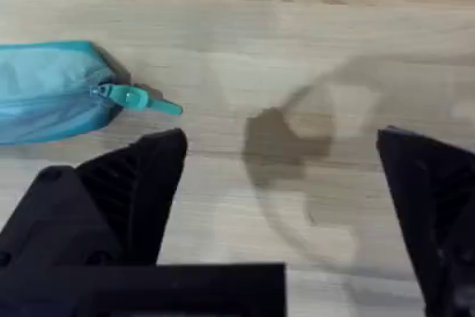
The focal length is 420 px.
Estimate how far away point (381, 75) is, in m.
0.35
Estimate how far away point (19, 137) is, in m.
0.35
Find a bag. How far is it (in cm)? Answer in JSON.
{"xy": [8, 94], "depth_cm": 30.0}
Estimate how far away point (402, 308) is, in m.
0.35
